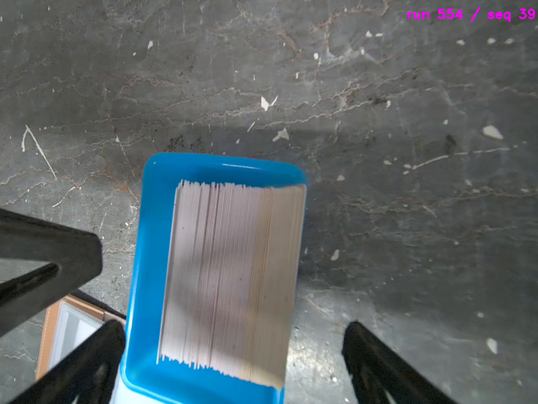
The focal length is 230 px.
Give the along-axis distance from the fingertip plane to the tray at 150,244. approximately 4.8 cm
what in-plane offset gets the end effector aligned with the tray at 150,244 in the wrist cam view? left by 5.3 cm / up by 0.6 cm
